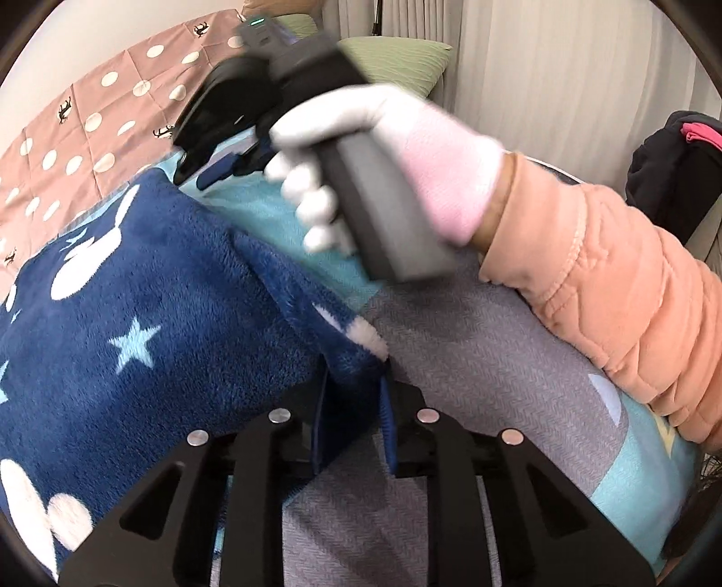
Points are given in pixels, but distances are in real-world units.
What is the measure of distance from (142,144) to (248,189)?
0.643 metres

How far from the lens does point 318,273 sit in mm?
160

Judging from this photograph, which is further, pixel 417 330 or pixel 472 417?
pixel 417 330

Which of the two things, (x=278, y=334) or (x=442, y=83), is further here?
(x=442, y=83)

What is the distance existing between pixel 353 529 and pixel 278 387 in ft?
0.224

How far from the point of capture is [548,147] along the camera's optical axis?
2.410ft

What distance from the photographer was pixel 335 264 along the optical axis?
163mm

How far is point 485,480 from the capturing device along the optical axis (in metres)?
0.061

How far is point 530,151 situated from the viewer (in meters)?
0.797

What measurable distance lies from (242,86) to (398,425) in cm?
17.3

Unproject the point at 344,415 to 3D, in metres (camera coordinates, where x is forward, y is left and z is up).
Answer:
(0.107, 0.005, -0.050)

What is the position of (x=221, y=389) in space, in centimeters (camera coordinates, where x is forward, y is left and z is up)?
(9.2, 5.2, -3.7)

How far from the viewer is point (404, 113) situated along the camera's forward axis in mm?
105

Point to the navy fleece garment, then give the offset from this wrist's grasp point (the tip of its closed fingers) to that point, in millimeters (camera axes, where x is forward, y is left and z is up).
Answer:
(149, 316), offset (-41, 85, 25)

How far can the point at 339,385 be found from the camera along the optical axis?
4.17 inches

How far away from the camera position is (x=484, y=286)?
0.497 feet

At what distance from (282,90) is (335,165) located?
0.056m

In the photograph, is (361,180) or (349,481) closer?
(349,481)

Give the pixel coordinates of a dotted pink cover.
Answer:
[90,118]
